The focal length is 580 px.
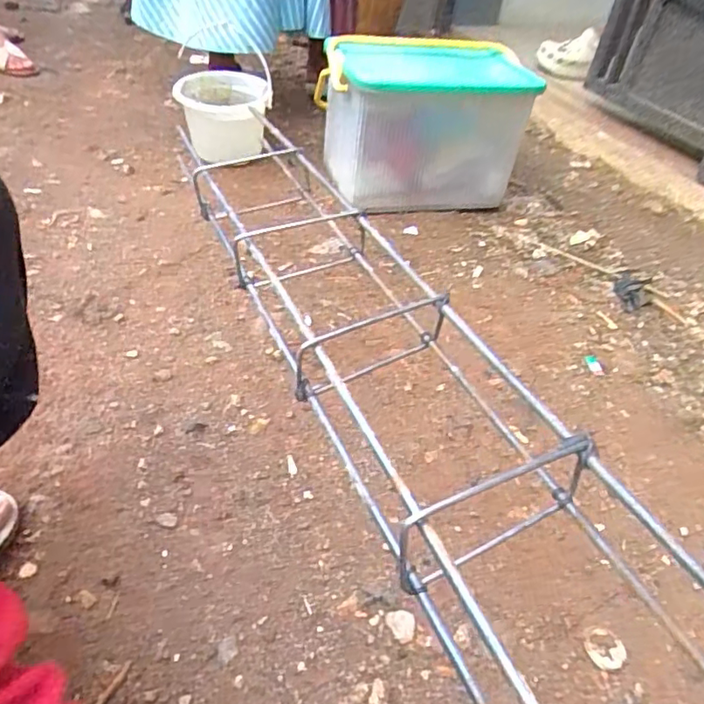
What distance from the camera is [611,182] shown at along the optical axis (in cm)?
121.4

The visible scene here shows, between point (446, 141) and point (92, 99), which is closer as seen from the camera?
point (446, 141)

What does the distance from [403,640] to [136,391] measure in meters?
0.416

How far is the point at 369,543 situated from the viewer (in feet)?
1.862

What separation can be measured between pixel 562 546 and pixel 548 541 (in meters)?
0.014

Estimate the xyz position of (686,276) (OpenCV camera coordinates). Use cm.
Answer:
(56.1, -12.6, 96.2)

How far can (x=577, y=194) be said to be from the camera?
3.847 ft

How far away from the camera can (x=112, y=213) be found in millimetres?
1017

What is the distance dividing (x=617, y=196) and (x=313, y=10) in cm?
70.3

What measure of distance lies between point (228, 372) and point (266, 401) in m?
0.075

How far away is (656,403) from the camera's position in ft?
2.416

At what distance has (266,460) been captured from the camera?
25.01 inches

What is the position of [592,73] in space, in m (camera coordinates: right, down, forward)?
(0.547, -0.632, 1.309)

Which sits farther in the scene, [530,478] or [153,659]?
[530,478]

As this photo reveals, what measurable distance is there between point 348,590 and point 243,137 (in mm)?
899

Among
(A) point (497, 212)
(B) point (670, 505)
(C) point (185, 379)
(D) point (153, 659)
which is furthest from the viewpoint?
(A) point (497, 212)

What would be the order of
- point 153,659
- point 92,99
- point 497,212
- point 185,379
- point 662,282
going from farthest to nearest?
point 92,99
point 497,212
point 662,282
point 185,379
point 153,659

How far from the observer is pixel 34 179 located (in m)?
1.092

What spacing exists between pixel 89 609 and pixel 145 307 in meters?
0.434

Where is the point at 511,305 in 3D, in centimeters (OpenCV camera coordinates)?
(23.8, -7.0, 86.0)

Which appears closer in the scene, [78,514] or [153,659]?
[153,659]

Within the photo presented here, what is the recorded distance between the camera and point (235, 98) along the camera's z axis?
3.720ft

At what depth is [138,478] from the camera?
600 mm
